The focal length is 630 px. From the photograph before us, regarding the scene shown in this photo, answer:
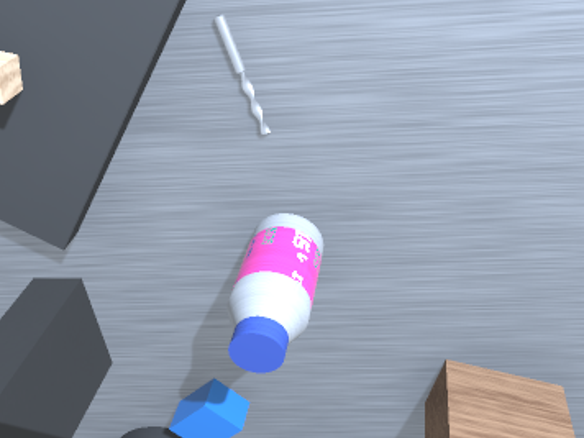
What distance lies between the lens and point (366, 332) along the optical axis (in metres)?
0.454

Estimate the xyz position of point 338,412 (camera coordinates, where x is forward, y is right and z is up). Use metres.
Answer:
(0.509, 0.038, -0.158)

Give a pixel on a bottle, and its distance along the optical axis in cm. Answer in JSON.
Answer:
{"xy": [274, 291], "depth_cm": 34.8}

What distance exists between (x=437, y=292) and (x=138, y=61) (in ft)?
0.774

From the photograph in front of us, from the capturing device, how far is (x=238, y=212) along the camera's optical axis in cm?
41.2

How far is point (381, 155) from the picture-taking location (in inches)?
14.61

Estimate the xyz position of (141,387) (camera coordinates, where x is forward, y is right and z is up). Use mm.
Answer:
(526, -119, -137)

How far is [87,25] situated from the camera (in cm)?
33.7

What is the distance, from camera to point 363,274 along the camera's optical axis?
1.392 feet

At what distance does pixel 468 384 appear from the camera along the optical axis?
1.440 ft

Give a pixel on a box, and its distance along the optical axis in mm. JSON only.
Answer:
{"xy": [63, 45], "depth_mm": 345}

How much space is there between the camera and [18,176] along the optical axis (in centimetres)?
39.8

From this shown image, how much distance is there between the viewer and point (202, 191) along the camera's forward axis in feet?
1.337
